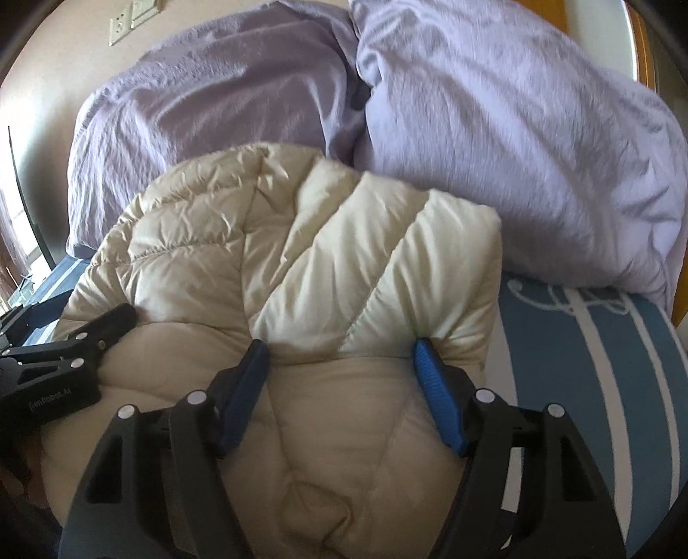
Operator: Which object lies further away from the lens, pixel 506,88 or pixel 209,98?
Robot: Pixel 209,98.
Operator: Which lies at the greater depth: pixel 499,320 or pixel 169,303?
Robot: Pixel 499,320.
Operator: Depth to pixel 213,232, please.
Robot: 5.0 inches.
Operator: Quick check: how far is pixel 213,232 from pixel 209,98?
Robot: 7.9 inches.
Operator: Which one is deeper in the image, pixel 198,81 or pixel 346,297?
Robot: Pixel 198,81.
Operator: Pixel 198,81 is how far from pixel 346,297?
Robot: 11.8 inches.
